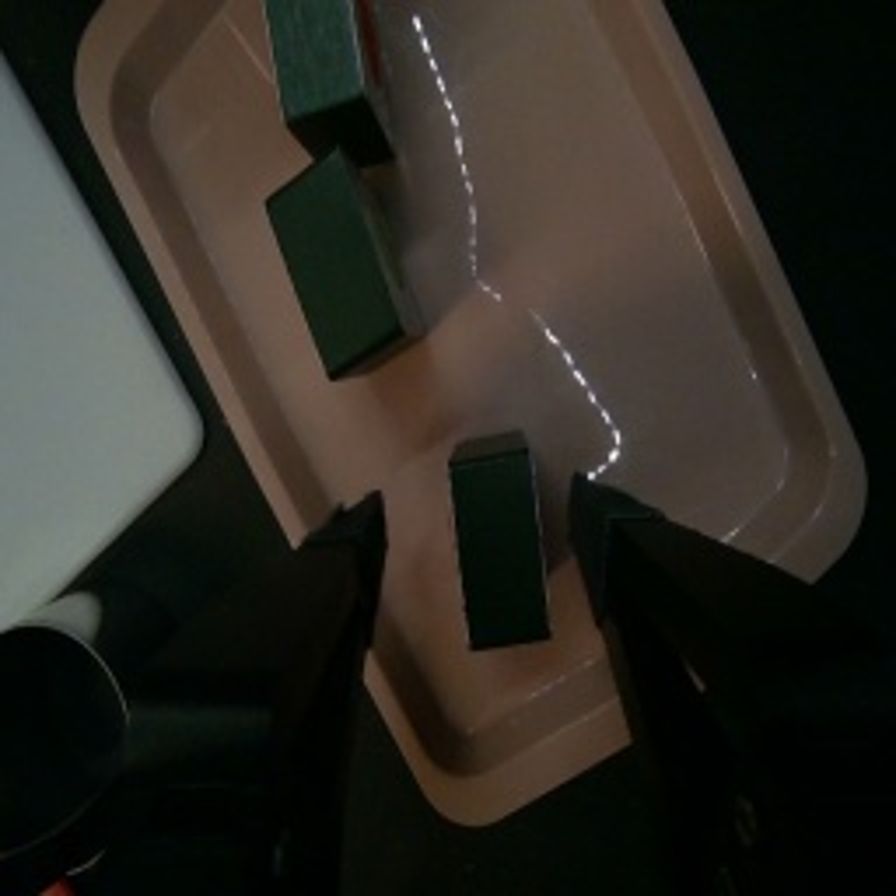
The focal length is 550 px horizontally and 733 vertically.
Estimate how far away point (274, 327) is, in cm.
16.7
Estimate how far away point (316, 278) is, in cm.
12.7
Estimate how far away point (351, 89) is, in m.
0.123
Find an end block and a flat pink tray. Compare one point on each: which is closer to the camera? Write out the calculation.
End block: pixel (498, 579), depth ≈ 12.9 cm
Flat pink tray: pixel (701, 281), depth ≈ 15.9 cm
Depths: 12.9 < 15.9
Answer: end block
